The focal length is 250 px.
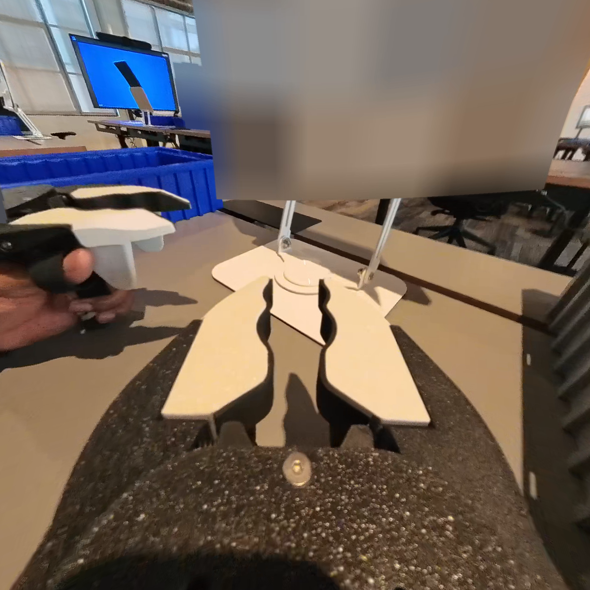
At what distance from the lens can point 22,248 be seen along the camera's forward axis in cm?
15.0

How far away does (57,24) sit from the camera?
14.129 ft

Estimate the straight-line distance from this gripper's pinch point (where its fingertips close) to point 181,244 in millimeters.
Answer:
333

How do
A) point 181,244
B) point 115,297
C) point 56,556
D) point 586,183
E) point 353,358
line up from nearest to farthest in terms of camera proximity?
point 56,556, point 353,358, point 115,297, point 181,244, point 586,183

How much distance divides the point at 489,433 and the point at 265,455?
55mm

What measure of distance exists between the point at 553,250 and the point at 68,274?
2021 millimetres

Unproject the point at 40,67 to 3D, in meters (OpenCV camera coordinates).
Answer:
(-4.434, -3.957, 4.311)

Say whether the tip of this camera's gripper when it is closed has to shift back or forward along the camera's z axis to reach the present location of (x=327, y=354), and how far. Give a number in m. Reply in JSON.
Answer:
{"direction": "back", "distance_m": 0.063}

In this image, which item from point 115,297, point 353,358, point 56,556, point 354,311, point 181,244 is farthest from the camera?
point 181,244

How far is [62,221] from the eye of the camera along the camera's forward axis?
15.5 centimetres

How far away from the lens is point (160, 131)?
264.9cm

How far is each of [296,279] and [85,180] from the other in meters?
0.328

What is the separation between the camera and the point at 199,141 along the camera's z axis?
255.6cm

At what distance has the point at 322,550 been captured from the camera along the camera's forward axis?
0.040m

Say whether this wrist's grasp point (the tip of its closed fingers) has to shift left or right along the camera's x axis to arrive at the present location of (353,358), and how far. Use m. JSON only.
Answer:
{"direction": "right", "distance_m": 0.019}

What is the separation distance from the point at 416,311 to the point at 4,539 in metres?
0.346

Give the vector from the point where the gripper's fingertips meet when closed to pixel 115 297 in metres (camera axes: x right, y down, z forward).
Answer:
(-0.163, 0.010, 0.079)

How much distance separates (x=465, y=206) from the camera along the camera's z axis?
1753mm

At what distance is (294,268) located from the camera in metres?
0.335

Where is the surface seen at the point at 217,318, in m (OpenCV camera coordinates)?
(-0.030, 0.009, 0.095)

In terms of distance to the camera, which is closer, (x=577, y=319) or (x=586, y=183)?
(x=577, y=319)

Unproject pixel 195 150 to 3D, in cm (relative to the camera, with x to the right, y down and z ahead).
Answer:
(-119.4, -173.7, 297.4)

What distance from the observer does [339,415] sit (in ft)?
0.236

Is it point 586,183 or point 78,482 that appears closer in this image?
point 78,482

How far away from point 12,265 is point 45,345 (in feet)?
0.318

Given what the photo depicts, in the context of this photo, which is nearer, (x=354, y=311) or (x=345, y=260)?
(x=354, y=311)

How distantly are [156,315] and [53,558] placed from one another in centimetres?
25.2
